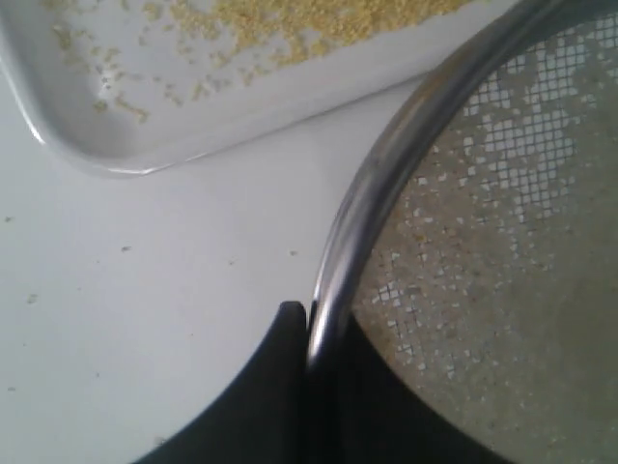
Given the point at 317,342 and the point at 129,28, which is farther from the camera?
the point at 129,28

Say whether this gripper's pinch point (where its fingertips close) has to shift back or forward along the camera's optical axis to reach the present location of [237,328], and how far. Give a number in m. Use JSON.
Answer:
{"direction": "forward", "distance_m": 0.070}

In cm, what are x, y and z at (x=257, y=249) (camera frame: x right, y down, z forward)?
(-2.0, 1.5, 18.6)

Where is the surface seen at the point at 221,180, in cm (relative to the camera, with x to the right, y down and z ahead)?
(-3.3, -1.1, 18.1)

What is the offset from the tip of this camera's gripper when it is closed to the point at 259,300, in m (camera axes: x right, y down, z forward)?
(-0.021, 0.004, 0.069)

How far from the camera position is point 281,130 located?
0.179m

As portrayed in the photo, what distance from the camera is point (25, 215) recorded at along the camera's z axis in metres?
0.179

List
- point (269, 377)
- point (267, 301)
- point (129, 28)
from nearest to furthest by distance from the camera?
point (269, 377) → point (129, 28) → point (267, 301)

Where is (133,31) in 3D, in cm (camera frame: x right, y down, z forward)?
(-6.1, -6.3, 16.8)

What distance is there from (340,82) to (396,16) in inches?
1.16

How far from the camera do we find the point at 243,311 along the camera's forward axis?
7.44 inches

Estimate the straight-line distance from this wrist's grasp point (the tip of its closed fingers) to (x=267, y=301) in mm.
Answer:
72

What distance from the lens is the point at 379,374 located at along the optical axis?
0.083m

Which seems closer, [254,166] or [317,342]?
[317,342]

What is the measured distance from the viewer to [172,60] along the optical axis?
171mm

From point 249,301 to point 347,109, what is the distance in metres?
0.083

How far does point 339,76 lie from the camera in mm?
172

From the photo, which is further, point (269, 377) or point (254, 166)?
point (254, 166)

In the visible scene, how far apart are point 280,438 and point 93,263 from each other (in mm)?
142

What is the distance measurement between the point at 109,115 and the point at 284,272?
0.087m

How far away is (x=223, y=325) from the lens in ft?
0.621

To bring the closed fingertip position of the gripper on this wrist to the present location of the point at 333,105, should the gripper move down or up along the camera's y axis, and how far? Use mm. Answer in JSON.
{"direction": "up", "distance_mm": 71}

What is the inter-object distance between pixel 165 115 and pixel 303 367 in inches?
4.60

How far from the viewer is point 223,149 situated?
17.9cm

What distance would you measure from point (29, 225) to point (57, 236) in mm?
11

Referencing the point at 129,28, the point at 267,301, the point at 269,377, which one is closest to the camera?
the point at 269,377

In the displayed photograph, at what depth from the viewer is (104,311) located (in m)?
0.186
